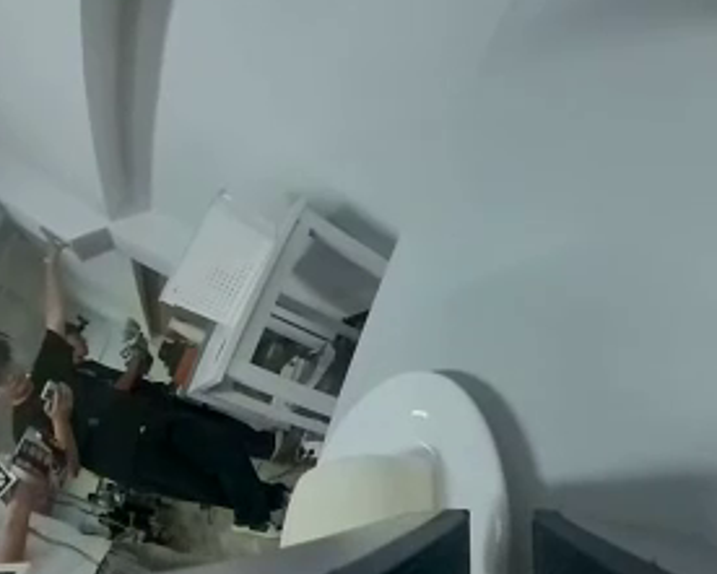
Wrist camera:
Range to the spot at 642,118, in cm? A rough figure will do. around 14 cm
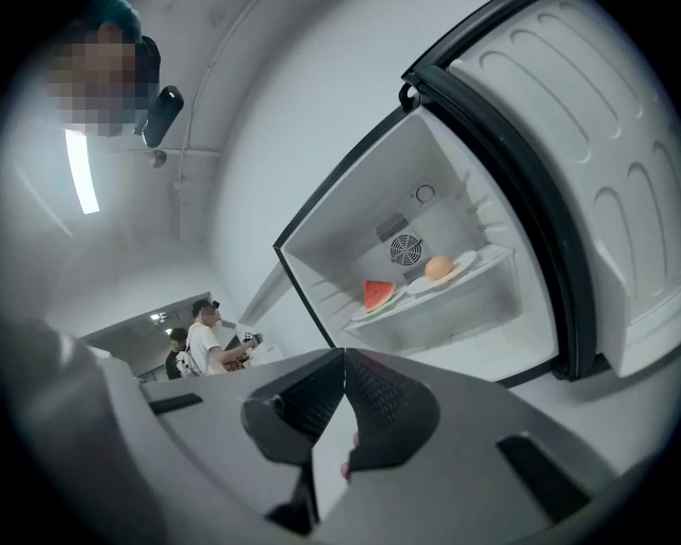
Range to the spot at 313,150, in cm? A rough figure will do. around 70 cm
